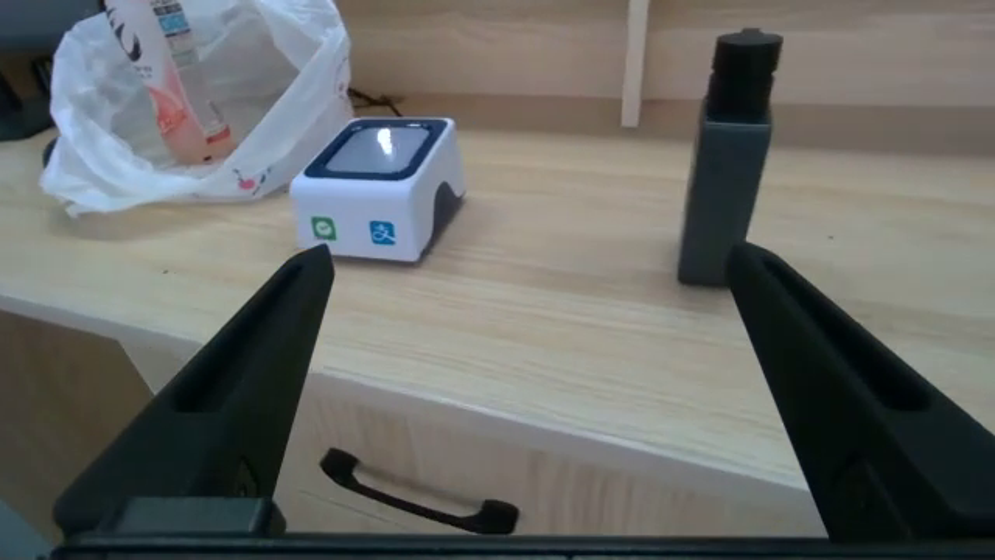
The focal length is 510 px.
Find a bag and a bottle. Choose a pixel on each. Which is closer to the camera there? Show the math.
Bag: at (271, 41), depth ≈ 59.7 cm
Bottle: at (150, 25), depth ≈ 48.2 cm
Comparison: 48.2 < 59.7
Answer: bottle
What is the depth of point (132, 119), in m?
0.551
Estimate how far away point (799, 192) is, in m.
0.408
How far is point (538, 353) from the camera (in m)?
0.290
